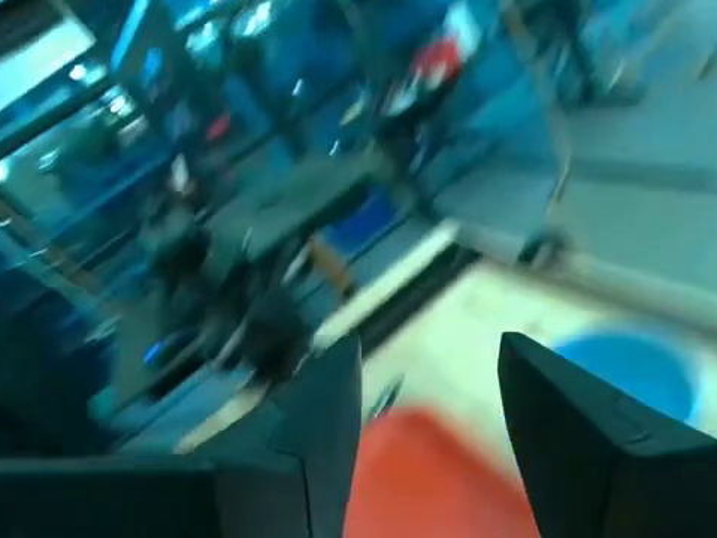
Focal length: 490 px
The camera's distance to the spot at pixel (711, 244) comes out to 5.6 feet.
The spot at pixel (466, 174) sits 11.3 feet from the camera.
As the crow flies, the spot at pixel (451, 97) to the spot at pixel (711, 244) is 6.9 feet.
In this image, the depth of the spot at pixel (641, 163) is roughly 7.7 feet.
